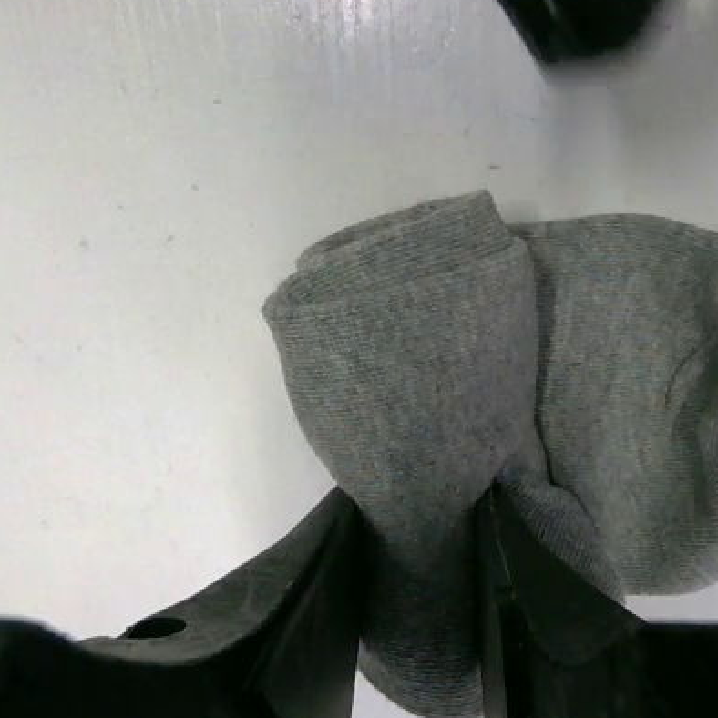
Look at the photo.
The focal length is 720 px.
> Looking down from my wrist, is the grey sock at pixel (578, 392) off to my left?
No.
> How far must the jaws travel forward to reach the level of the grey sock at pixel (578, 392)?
0.012 m.
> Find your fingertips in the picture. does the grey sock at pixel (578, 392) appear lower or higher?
Higher.
